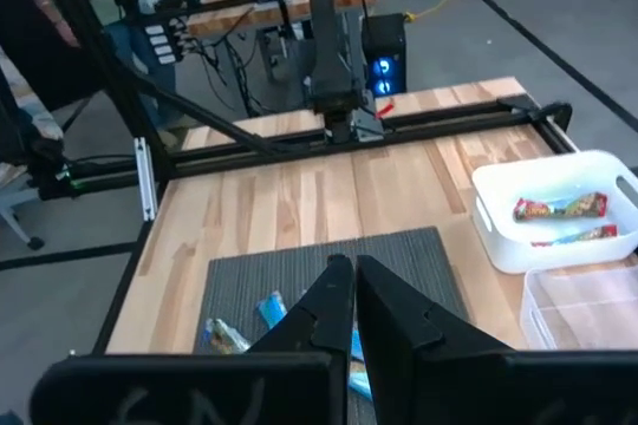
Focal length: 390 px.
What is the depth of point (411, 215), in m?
0.61
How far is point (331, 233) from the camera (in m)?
0.61
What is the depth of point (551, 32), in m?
2.87
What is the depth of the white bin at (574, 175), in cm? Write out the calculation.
Physical span ≈ 15.5 cm
Edges: (561, 154), (577, 264)
Span in the image = sqrt((577 - 561)^2 + (264 - 154)^2) = 111 px
Depth = focal length * physical span / span in the image = 390 * 15.5 / 111 = 54.5 cm
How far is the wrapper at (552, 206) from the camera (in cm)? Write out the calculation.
Physical span ≈ 12.2 cm
Edges: (514, 209), (606, 204)
Span in the image = sqrt((606 - 514)^2 + (209 - 204)^2) = 92 px
Depth = focal length * physical span / span in the image = 390 * 12.2 / 92 = 51.7 cm
